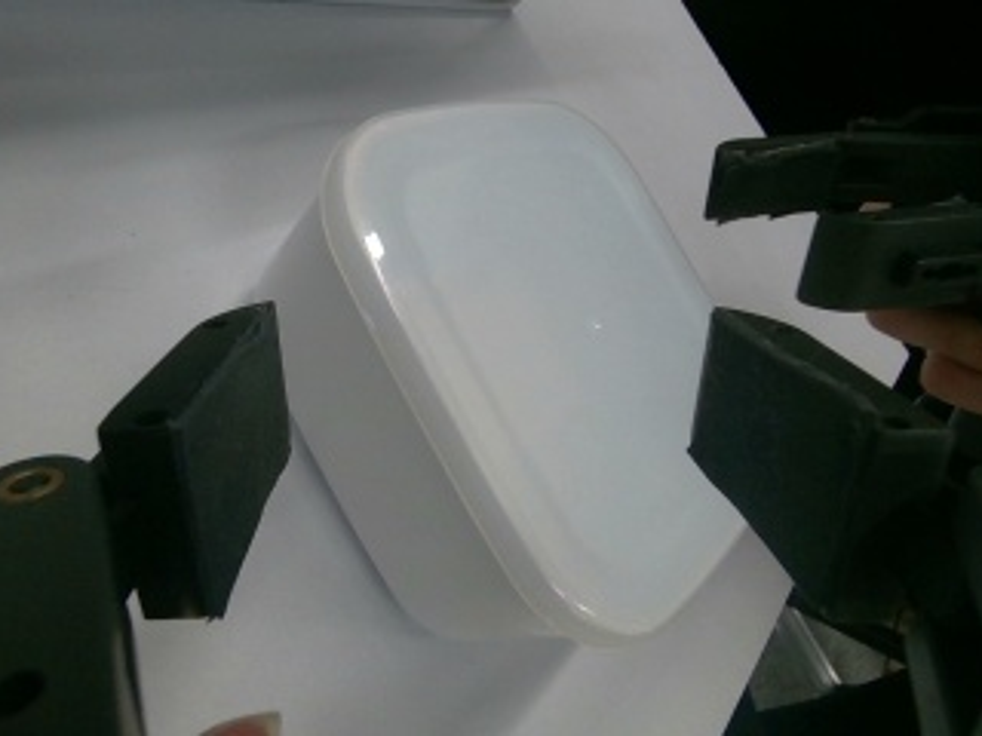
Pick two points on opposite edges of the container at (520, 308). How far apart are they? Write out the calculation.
Actual size ≈ 12.1 cm
Edge pixels: (432, 107), (579, 643)
Size in the image = √((579 - 432)² + (643 - 107)²) = 556 px
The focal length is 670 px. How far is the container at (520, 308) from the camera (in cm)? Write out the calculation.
Distance from the camera = focal length · actual size / size in the image = 670 · 12.1 / 556 = 14.6 cm
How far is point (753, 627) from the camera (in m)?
0.261
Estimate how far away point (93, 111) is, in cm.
17.6
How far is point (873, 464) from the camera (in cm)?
7.5
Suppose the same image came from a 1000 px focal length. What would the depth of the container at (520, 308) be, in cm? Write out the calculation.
Distance from the camera = focal length · actual size / size in the image = 1000 · 12.1 / 556 = 21.8 cm
